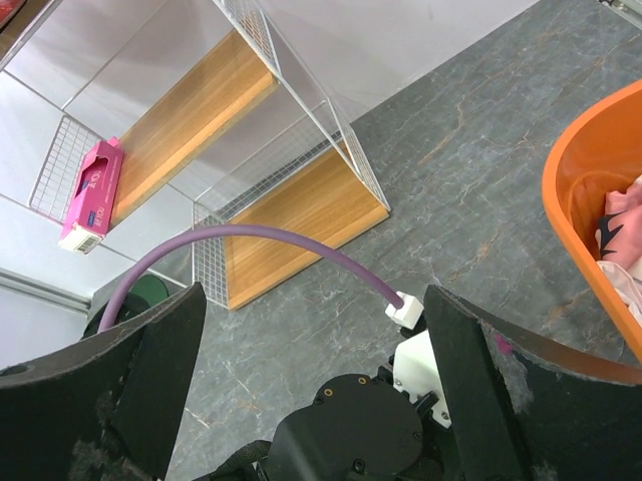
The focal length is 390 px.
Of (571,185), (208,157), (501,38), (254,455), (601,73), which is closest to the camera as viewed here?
(254,455)

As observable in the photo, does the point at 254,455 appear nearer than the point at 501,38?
Yes

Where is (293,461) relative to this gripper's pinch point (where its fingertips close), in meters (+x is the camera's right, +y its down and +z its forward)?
(-0.010, 0.078, 0.025)

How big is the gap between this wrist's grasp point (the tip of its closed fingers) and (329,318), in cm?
38.0

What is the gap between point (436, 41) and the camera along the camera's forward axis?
1.939ft

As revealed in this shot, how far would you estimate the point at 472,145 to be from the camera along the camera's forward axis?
1.688 feet

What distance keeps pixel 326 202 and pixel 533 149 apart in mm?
285

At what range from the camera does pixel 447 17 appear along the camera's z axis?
565 mm

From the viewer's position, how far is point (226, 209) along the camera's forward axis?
75.7 centimetres

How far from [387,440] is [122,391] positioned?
0.444 feet

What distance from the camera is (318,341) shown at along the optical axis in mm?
513

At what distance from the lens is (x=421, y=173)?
21.30 inches

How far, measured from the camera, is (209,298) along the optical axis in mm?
623

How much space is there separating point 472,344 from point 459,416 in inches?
1.03

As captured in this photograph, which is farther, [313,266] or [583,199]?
[313,266]

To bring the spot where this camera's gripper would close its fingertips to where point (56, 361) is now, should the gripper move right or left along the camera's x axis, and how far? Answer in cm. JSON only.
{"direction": "left", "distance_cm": 5.2}

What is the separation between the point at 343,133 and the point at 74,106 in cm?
40.8

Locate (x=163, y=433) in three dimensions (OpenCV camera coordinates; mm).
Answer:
(-44, 54, 110)

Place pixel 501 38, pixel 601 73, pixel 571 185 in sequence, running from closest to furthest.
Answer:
pixel 571 185 → pixel 601 73 → pixel 501 38

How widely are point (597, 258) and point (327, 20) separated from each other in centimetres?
45.2

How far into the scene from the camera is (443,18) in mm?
566

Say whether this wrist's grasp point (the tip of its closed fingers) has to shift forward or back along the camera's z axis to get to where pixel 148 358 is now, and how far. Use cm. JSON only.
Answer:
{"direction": "back", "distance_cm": 4.8}

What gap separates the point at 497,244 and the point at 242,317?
0.383m

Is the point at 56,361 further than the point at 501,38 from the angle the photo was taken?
No

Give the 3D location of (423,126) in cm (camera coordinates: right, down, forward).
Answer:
(15.5, -17.0, 57.9)

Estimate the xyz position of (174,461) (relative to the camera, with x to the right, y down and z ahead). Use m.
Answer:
(-0.209, 0.317, 0.559)

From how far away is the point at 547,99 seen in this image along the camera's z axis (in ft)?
1.586
